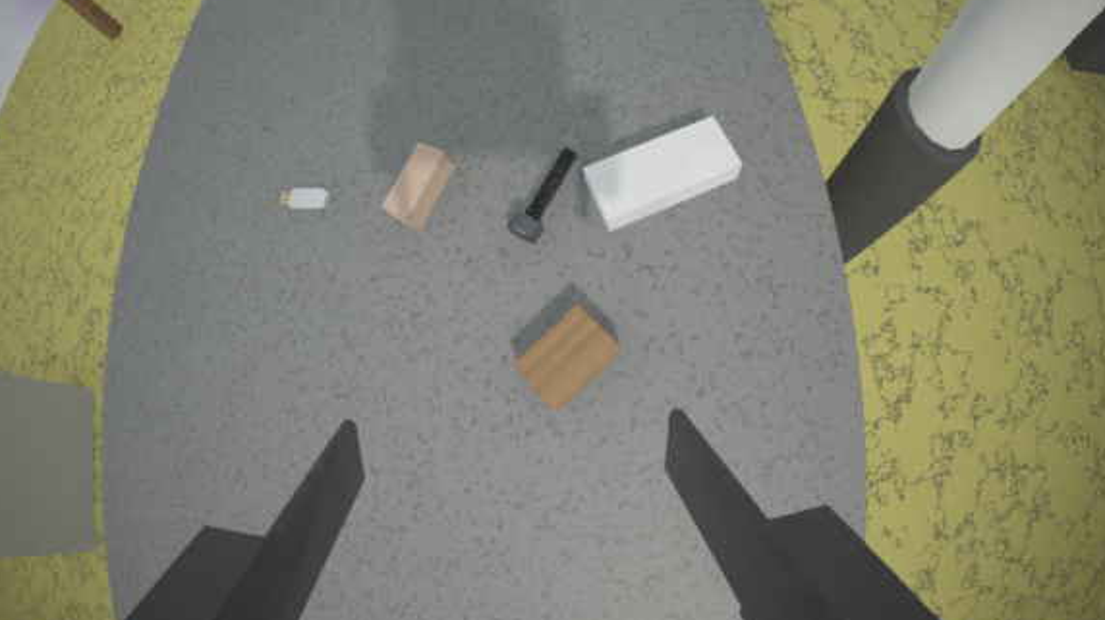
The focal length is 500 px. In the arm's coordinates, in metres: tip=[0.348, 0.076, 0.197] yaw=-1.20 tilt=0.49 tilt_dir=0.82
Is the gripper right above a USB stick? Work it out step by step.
USB stick: at (306, 197)
Where the gripper would land: (576, 426)
Gap right in the image ≈ -0.211 m
Gap up in the image ≈ 0.186 m
Image right, in the arm's axes = (cos(yaw), sin(yaw)) = (cos(-1.20), sin(-1.20)) = (0.362, -0.932)
Image up, in the arm's axes = (-sin(yaw), cos(yaw)) = (0.932, 0.362)
Move = gap right · image right + gap up · image up = -0.211 · (0.362, -0.932) + 0.186 · (0.932, 0.362) = (0.097, 0.264) m
Goal = tip + move = (0.348, 0.076) + (0.097, 0.264) = (0.445, 0.340) m
Length of the move = √(0.097² + 0.264²) = 0.281 m
Lined up (within 0.02 m)? 0.281 ≥ 0.02, so no
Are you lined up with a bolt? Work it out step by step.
Bolt: at (541, 201)
Where the gripper would land: (576, 426)
Gap right in the image ≈ -0.011 m
Gap up in the image ≈ 0.148 m
Image right, in the arm's axes = (cos(yaw), sin(yaw)) = (cos(-1.20), sin(-1.20)) = (0.362, -0.932)
Image up, in the arm's axes = (-sin(yaw), cos(yaw)) = (0.932, 0.362)
Move = gap right · image right + gap up · image up = -0.011 · (0.362, -0.932) + 0.148 · (0.932, 0.362) = (0.134, 0.064) m
Goal = tip + move = (0.348, 0.076) + (0.134, 0.064) = (0.482, 0.140) m
Length of the move = √(0.134² + 0.064²) = 0.148 m
Lined up (within 0.02 m)? 0.148 ≥ 0.02, so no
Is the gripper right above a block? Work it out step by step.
Block: at (566, 358)
Where the gripper would land: (576, 426)
Gap right in the image ≈ -0.001 m
Gap up in the image ≈ 0.042 m
Image right, in the arm's axes = (cos(yaw), sin(yaw)) = (cos(-1.20), sin(-1.20)) = (0.362, -0.932)
Image up, in the arm's axes = (-sin(yaw), cos(yaw)) = (0.932, 0.362)
Move = gap right · image right + gap up · image up = -0.001 · (0.362, -0.932) + 0.042 · (0.932, 0.362) = (0.039, 0.016) m
Goal = tip + move = (0.348, 0.076) + (0.039, 0.016) = (0.387, 0.092) m
Length of the move = √(0.039² + 0.016²) = 0.042 m
Lined up (within 0.02 m)? 0.042 ≥ 0.02, so no
